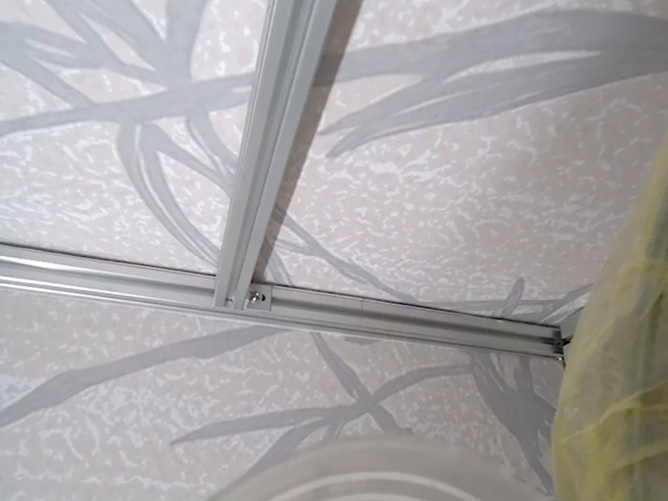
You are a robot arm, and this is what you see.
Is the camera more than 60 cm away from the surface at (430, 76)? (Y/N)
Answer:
N
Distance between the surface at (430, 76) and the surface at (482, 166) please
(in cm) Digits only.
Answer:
9.7
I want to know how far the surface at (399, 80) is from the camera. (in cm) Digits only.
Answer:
38.0
